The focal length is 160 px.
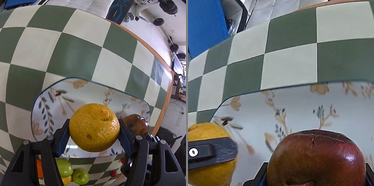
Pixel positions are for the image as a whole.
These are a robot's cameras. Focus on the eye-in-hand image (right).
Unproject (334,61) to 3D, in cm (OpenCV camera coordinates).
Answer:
(6.2, -3.9, 18.3)

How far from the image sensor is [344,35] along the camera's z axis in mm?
188

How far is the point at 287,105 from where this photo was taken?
0.18 meters

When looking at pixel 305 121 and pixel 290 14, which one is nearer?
pixel 305 121

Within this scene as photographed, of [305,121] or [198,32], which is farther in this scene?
[198,32]

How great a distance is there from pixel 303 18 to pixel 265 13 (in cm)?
61.3

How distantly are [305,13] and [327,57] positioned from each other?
0.09 metres

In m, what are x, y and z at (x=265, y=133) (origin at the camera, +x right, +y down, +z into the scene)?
(-0.019, 0.049, 0.190)

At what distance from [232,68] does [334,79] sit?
0.17m

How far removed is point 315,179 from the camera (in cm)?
7.5

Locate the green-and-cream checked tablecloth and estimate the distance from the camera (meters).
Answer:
(342, 56), 0.180 meters

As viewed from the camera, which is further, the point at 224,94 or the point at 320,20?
the point at 224,94

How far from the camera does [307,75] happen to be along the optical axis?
7.66 inches

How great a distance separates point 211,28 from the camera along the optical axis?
2.494ft

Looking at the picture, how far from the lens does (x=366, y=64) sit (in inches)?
6.46

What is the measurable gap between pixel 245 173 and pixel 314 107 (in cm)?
12.5

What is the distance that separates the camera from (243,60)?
258 mm

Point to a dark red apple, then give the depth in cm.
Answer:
(316, 178), 7.5 cm

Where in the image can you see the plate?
[369, 114]

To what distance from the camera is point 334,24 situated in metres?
0.20
